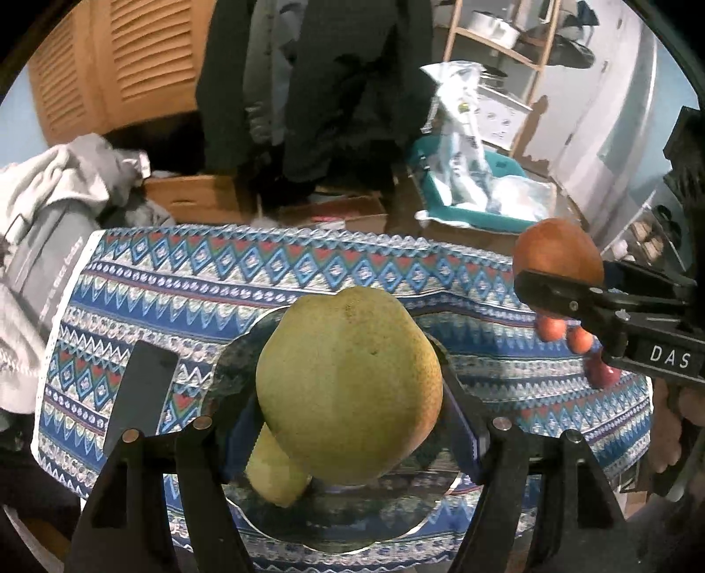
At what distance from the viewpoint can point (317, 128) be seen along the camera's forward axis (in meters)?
0.40

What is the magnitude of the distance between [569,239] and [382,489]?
0.855 feet

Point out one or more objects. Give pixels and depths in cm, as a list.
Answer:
- round dark plate (246, 353): 24.0 cm
- large green pear (348, 383): 7.5 cm
- patterned blue cloth (309, 273): 32.8 cm
- dark phone (140, 387): 22.6 cm
- orange (557, 255): 10.7 cm

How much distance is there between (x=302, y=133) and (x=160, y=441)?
0.48 meters

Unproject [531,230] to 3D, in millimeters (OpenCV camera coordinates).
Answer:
(100, -37, 123)

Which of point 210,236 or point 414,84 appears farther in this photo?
point 414,84

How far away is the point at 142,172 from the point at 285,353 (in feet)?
2.85

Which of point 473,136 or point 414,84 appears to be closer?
point 414,84

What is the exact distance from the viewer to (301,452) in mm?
76

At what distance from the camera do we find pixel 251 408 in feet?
0.27

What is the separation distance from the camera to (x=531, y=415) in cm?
26.9

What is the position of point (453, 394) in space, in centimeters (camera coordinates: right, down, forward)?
(3.7, 3.5, 8.9)

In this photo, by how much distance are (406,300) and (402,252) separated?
0.07 m

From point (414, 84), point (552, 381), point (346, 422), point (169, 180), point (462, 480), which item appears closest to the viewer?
point (346, 422)

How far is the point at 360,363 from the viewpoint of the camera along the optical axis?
7.7 cm

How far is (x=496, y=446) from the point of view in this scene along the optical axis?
0.205 ft

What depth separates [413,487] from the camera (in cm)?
21.6

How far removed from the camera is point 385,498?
0.691 feet
